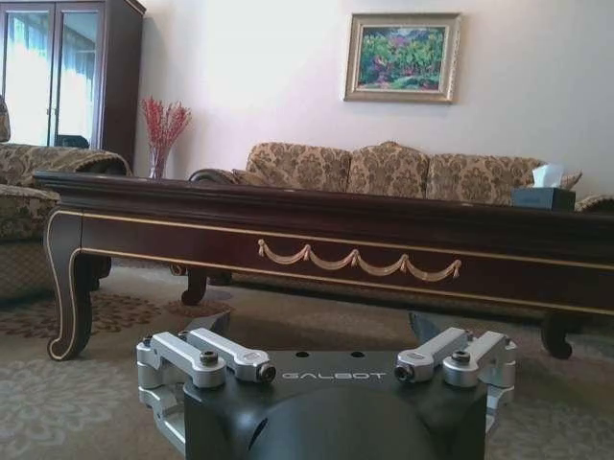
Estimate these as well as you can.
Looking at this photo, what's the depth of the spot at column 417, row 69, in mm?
2815
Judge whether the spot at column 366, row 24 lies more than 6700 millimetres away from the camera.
no
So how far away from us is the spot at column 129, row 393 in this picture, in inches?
35.1
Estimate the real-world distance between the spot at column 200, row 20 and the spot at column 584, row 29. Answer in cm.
291.2
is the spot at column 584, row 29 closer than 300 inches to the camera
yes
